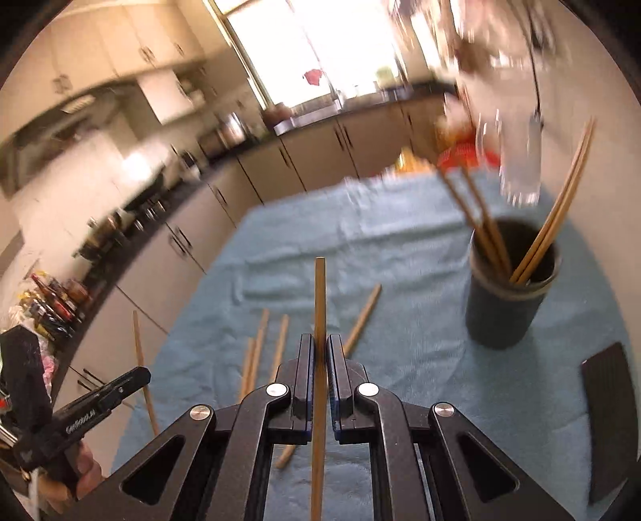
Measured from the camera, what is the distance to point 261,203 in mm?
1725

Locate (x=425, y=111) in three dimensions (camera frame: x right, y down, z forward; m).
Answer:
(0.584, -0.883, 0.989)

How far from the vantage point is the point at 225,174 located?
137.8 cm

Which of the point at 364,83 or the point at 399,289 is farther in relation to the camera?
the point at 364,83

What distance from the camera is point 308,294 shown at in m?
0.334

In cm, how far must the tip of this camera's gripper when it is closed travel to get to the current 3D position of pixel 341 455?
13.0

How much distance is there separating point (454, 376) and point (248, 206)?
63.76 inches

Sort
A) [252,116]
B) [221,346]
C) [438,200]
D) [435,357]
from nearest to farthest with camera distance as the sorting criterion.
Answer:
[435,357]
[221,346]
[438,200]
[252,116]

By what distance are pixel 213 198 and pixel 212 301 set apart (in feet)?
3.574

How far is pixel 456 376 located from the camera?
0.610 feet

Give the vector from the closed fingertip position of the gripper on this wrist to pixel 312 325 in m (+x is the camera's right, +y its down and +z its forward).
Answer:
(-0.004, 0.021, 0.164)

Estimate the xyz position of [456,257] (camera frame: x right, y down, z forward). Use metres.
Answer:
(0.181, -0.026, 0.277)

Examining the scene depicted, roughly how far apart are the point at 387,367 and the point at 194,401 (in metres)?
0.248

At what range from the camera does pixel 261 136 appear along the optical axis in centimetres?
157.1

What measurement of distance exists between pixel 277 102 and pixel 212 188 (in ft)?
2.773

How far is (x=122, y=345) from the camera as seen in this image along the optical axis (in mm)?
734

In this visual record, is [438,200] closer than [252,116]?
Yes

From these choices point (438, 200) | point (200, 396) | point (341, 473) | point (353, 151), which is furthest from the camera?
point (353, 151)

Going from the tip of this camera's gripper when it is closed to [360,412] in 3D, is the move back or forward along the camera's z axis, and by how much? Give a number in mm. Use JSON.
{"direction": "back", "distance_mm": 58}

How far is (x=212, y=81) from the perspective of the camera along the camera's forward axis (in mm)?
1460

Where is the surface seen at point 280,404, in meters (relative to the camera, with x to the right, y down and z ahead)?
(-0.012, 0.042, 0.073)

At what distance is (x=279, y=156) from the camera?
1.419 meters

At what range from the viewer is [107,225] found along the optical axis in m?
0.832

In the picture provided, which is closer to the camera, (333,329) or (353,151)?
(333,329)

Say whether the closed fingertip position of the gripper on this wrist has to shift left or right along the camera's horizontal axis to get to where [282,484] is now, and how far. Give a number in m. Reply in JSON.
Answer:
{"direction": "left", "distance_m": 0.032}

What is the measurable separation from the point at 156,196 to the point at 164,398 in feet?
4.197

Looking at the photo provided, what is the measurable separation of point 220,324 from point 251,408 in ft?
1.044
